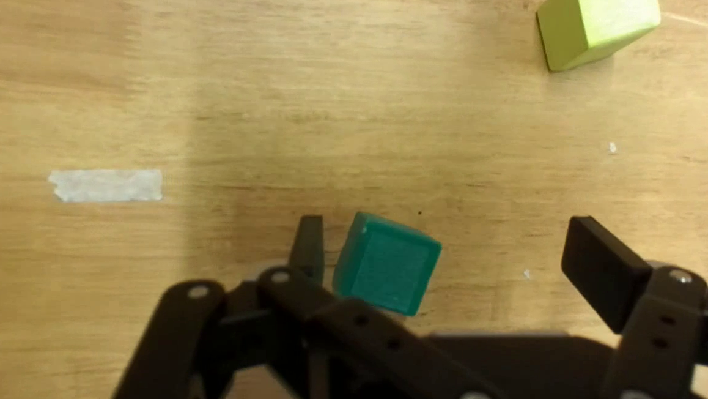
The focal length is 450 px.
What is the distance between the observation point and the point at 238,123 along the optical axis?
0.186 m

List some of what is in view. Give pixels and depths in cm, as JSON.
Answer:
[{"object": "green cubic block", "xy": [391, 265], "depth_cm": 16.5}]

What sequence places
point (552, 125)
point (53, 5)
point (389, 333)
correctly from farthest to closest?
point (552, 125)
point (53, 5)
point (389, 333)

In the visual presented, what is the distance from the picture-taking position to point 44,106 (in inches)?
6.93

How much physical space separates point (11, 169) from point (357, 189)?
0.444 feet

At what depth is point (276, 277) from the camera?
113mm

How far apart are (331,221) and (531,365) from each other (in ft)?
0.392

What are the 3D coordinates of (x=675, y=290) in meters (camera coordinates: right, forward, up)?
(0.080, 0.110, -0.023)

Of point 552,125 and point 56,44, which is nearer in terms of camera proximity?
point 56,44

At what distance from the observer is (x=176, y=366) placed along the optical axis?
0.277 ft

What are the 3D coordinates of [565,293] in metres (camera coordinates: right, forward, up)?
(0.103, 0.216, -0.046)

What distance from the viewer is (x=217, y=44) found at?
18.2cm

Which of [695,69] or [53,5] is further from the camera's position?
[695,69]

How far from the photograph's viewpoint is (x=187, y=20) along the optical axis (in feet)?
0.591

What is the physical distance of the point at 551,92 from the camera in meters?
0.204

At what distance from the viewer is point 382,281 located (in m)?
0.165

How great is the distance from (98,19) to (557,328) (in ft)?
0.795

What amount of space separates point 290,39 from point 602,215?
166mm
